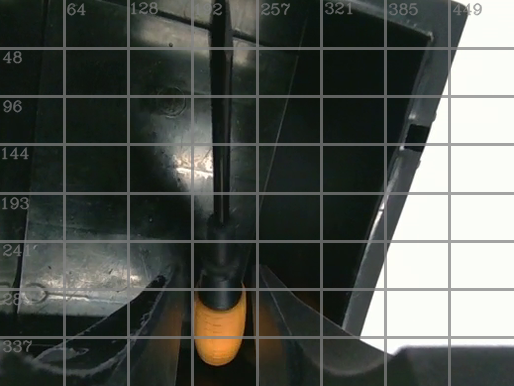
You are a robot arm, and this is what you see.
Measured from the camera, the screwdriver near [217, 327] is 16 centimetres away.
